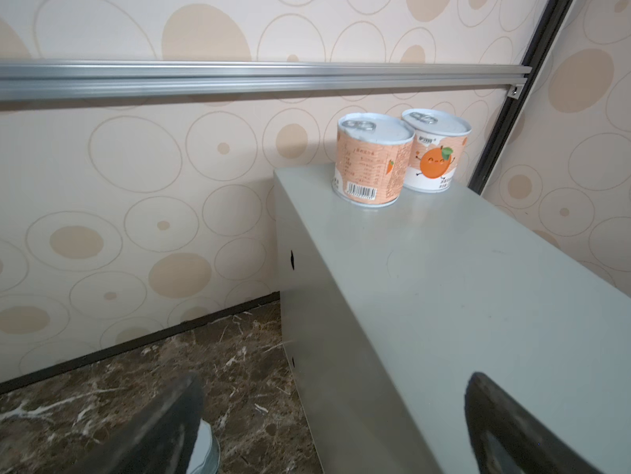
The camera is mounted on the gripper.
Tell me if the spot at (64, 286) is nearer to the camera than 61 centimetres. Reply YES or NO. YES
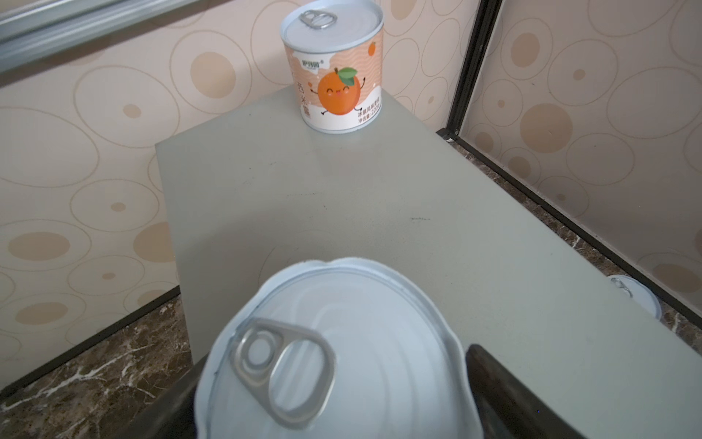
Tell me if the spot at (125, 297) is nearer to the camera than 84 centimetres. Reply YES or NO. YES
